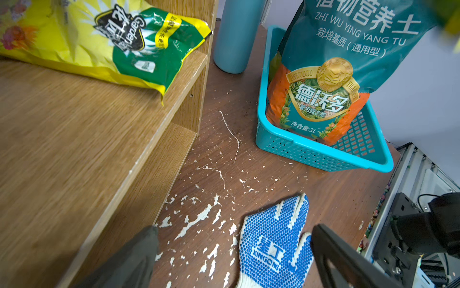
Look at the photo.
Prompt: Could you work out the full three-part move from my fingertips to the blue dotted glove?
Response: 2.7in right, 7.0in down and 3.4in forward

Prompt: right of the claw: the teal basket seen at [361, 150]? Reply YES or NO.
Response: YES

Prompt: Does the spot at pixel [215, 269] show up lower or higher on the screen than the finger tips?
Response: lower

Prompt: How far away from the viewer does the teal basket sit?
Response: 13.4in

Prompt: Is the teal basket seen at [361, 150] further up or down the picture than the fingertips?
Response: up

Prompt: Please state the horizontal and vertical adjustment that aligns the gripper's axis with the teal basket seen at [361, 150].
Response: 10.8in right and 3.2in down

